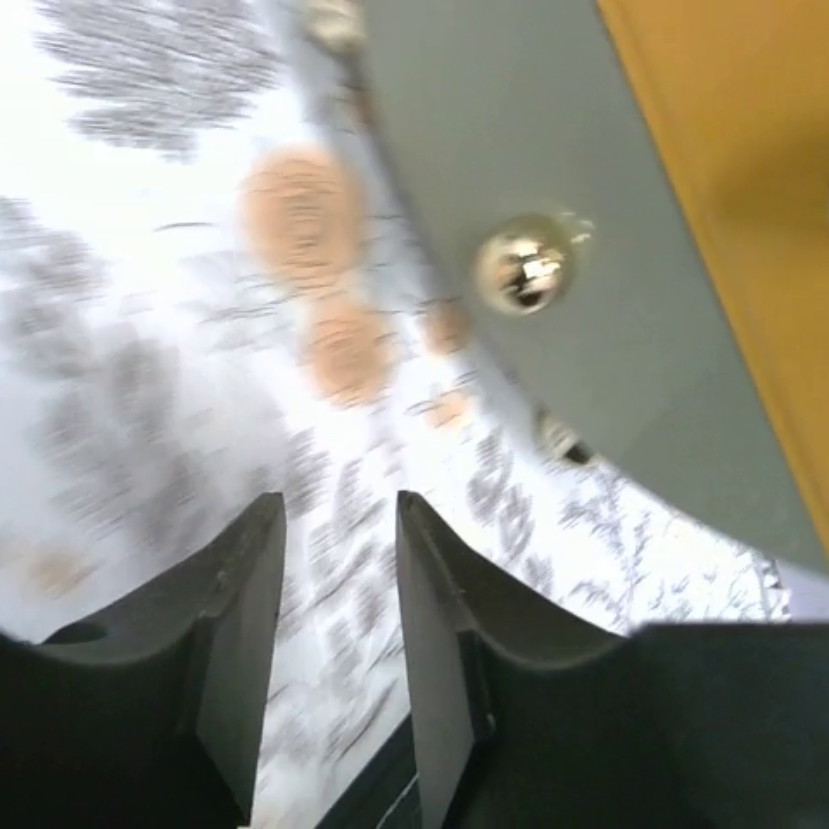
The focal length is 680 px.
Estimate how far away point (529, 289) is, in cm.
15.8
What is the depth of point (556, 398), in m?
0.192
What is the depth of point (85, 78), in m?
0.169
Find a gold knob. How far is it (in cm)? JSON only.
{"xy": [525, 263], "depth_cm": 15.5}
